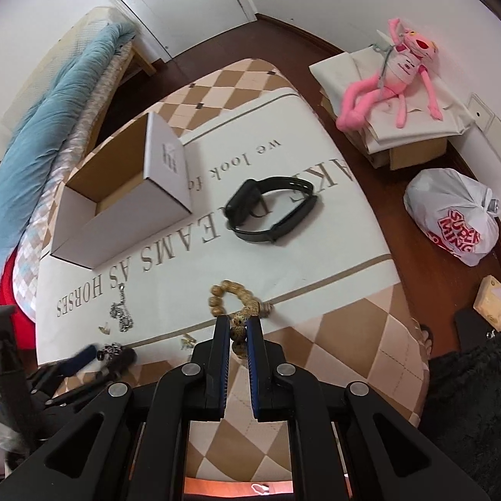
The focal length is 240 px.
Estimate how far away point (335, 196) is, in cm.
18.6
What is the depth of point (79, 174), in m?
0.266
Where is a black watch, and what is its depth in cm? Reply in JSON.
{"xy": [249, 195], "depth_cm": 18.8}
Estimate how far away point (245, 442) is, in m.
0.157
